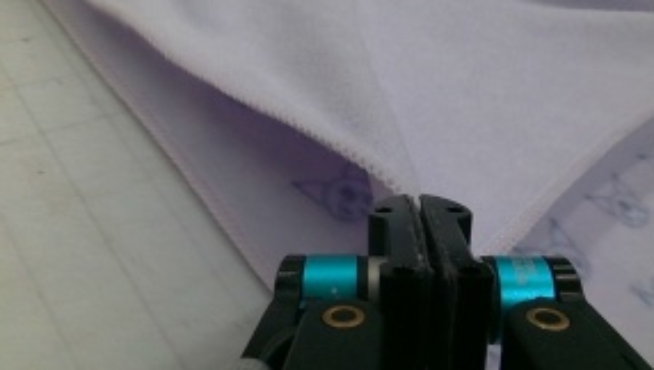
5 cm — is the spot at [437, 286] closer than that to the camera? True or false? False.
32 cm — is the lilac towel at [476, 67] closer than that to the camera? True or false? True.
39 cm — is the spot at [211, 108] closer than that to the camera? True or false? True.
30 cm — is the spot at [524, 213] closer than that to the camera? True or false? True.
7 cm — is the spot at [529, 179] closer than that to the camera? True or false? False.
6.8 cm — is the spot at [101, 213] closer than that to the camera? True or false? False.
